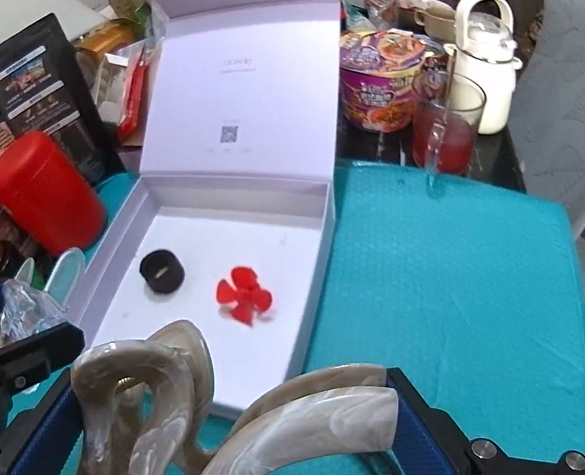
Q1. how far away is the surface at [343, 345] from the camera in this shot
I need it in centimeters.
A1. 31.0 cm.

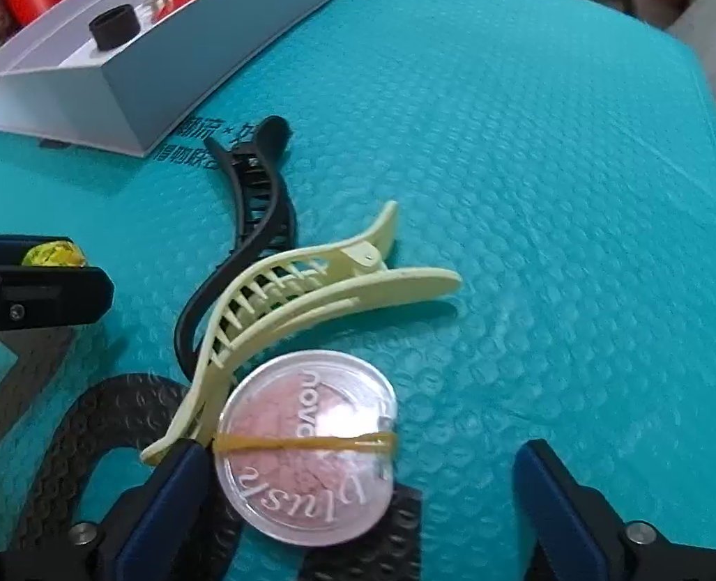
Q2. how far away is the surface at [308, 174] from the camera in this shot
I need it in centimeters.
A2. 17.1 cm.

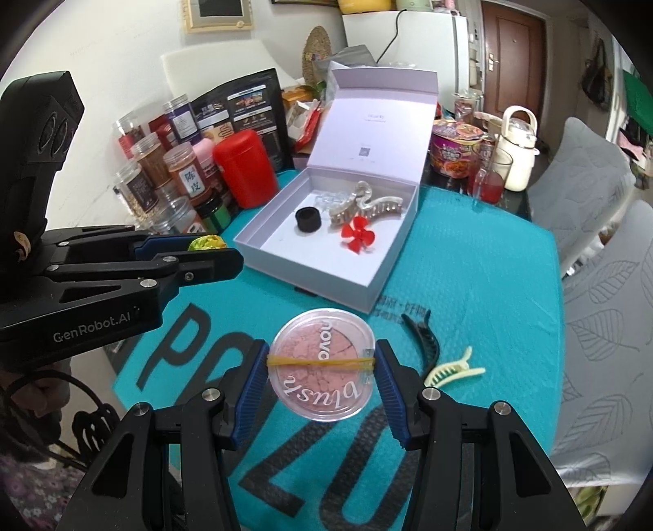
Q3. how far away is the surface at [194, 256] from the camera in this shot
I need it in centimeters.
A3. 11.7 cm.

